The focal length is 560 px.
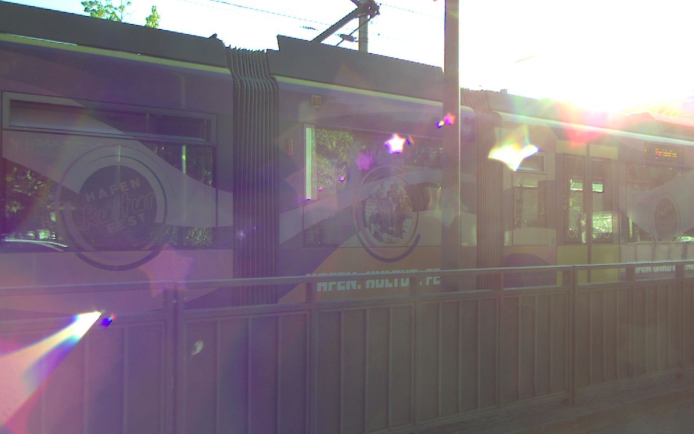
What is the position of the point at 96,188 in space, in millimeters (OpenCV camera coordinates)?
(-2169, -237, 4637)

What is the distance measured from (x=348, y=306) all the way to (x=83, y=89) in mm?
3471

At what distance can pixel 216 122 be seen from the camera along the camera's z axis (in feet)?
17.6

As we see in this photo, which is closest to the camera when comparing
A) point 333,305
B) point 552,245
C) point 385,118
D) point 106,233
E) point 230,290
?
point 106,233

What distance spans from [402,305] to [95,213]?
3.59m

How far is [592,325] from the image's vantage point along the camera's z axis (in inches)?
168

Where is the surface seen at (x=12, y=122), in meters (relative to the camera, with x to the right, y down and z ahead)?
(-2.69, -0.73, 4.23)

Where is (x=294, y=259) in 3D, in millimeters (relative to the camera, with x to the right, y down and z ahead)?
(-561, 424, 5833)

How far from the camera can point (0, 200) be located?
422cm

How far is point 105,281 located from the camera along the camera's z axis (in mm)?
4672

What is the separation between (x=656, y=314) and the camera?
4788 millimetres

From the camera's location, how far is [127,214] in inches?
187

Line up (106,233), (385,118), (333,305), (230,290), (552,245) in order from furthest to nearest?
(552,245) > (385,118) > (333,305) > (230,290) > (106,233)

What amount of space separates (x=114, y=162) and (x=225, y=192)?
109cm

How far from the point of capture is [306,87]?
595 cm

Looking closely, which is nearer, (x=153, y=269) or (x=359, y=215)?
(x=153, y=269)

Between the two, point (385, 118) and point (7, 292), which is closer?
point (7, 292)

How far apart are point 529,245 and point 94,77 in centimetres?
603

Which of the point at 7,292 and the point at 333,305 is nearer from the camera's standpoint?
the point at 7,292

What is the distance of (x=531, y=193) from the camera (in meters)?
8.19

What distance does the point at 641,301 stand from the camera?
4714 millimetres

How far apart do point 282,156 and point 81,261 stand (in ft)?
7.45

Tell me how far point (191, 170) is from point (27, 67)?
1610 mm
